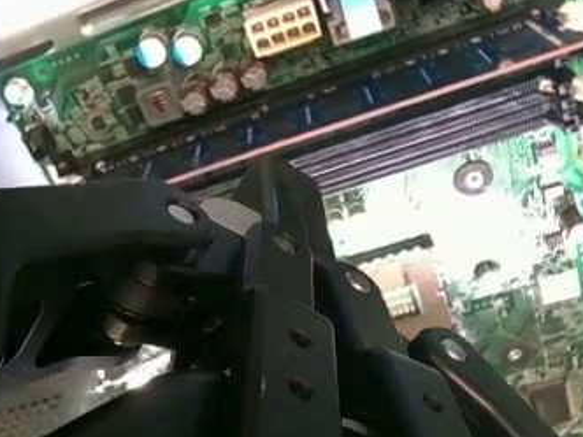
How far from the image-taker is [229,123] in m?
0.191

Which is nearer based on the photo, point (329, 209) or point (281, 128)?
point (281, 128)

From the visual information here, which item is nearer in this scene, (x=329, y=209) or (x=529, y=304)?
(x=329, y=209)

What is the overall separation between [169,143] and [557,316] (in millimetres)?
148

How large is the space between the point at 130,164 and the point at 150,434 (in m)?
0.131

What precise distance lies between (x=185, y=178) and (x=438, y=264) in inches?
3.88

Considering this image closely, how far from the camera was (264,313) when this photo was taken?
3.68 inches

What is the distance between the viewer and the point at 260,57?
0.192 m

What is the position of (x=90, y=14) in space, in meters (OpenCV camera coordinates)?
(-0.058, -0.058, 0.196)

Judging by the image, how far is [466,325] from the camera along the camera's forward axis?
9.70 inches

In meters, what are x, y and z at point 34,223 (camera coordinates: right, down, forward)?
(-0.034, 0.001, 0.089)

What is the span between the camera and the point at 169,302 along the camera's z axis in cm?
10.8

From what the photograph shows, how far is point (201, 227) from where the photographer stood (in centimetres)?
11.3

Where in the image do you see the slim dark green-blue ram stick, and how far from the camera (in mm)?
(395, 99), 171 mm

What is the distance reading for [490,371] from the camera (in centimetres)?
11.7

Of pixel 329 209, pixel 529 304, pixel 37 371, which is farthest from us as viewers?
pixel 529 304

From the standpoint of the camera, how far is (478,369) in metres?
0.115

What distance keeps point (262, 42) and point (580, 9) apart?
0.081 m
